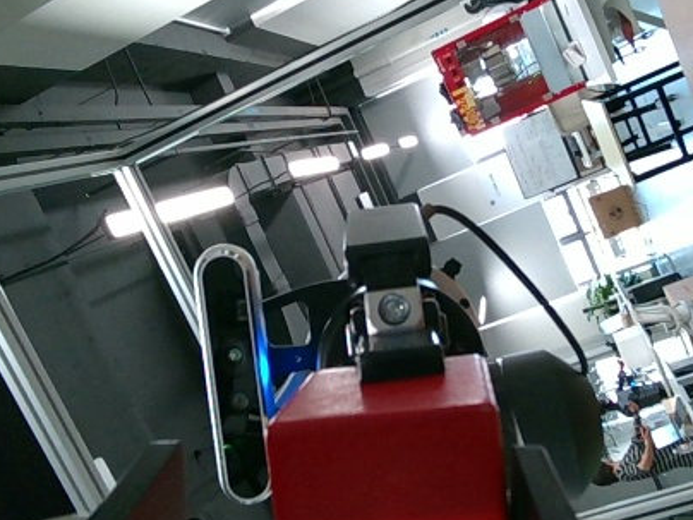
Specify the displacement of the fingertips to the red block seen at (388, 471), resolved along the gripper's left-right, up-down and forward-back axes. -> 0.9 cm to the right; 1.0 cm up; 2.1 cm back
